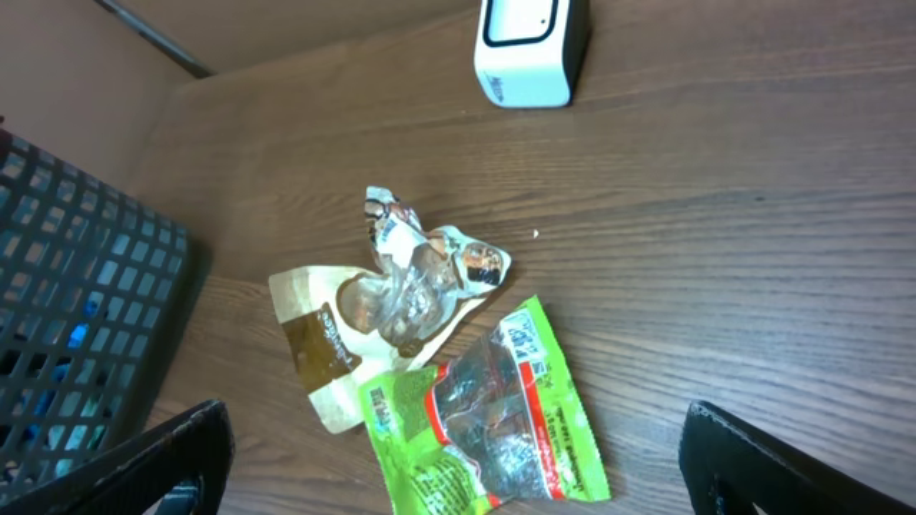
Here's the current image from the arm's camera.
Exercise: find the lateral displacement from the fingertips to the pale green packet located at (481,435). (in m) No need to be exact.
Right by 0.02 meters.
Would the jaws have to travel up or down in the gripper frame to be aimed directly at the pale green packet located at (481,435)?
Down.
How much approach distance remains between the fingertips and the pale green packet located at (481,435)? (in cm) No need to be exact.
Roughly 17 centimeters.
